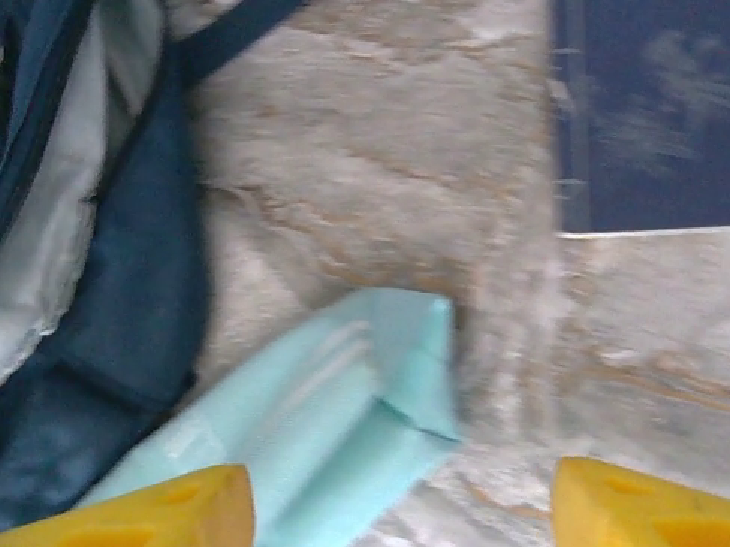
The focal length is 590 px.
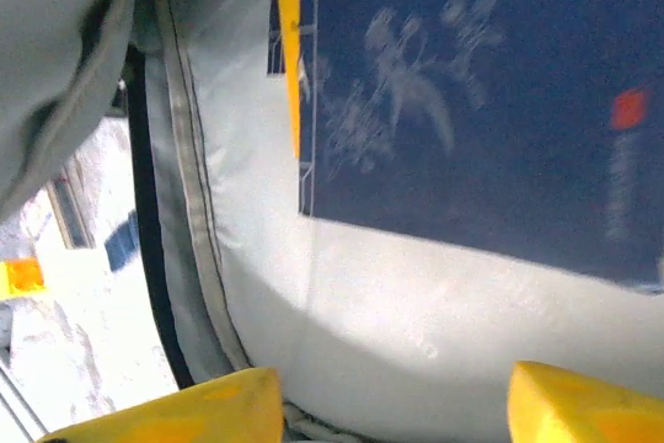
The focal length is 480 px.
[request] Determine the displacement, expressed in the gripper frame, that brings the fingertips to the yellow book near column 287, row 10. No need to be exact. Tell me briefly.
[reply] That's 4 cm to the left, 6 cm up and 13 cm forward.
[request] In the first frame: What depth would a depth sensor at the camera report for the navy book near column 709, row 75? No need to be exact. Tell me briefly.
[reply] 19 cm.
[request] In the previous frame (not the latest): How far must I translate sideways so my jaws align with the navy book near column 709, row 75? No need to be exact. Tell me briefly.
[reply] 10 cm to the right to line up with the navy book near column 709, row 75.
